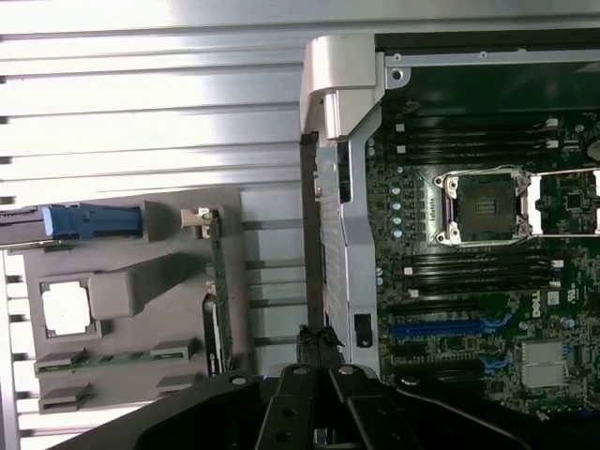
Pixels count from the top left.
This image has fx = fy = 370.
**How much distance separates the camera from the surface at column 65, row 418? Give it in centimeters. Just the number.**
37.7

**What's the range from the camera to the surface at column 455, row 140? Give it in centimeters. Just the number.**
35.8

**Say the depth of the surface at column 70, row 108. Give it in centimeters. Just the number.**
36.7

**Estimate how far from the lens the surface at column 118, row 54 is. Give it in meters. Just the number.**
0.367

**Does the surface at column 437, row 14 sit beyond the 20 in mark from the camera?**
no

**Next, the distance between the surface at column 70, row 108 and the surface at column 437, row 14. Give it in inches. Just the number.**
15.0

